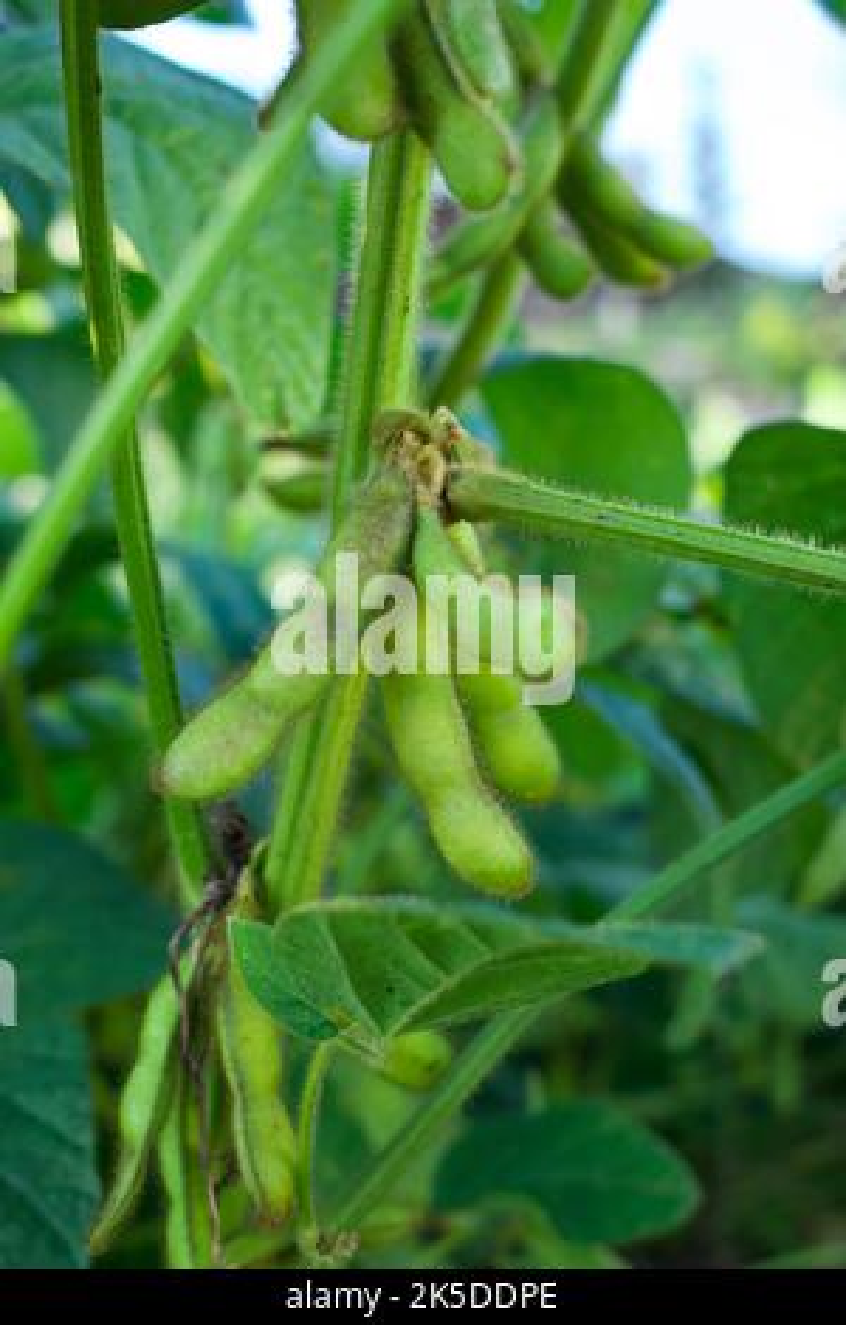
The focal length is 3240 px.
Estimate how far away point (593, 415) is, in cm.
59.0
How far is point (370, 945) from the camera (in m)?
0.395
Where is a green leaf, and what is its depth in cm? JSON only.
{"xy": [446, 962], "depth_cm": 39.5}
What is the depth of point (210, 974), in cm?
45.3
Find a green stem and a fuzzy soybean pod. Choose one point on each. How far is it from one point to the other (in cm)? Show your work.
Green stem: pixel (362, 404), depth ~ 44.3 cm
Fuzzy soybean pod: pixel (263, 686), depth ~ 40.1 cm
Offset in the image plane ~ 4.0 cm
Depth offset = 44.3 - 40.1 = 4.2 cm
Total distance = sqrt(offset in the image plane**2 + depth offset**2) = sqrt(4.0**2 + 4.2**2) = 5.8 cm
